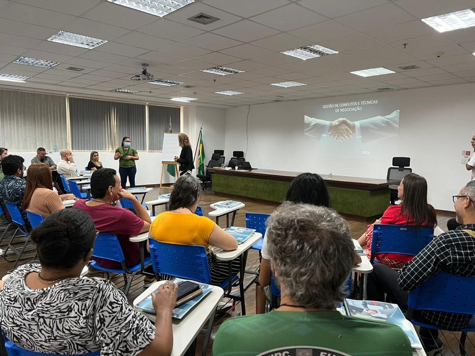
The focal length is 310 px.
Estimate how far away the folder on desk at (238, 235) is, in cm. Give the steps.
Opposite edges: (224, 230), (255, 230)
Real size: about 24.3 cm
Size in the image = 255 - 224 = 31 px
Depth = focal length * real size / size in the image = 310 * 24.3 / 31 = 243.0 cm
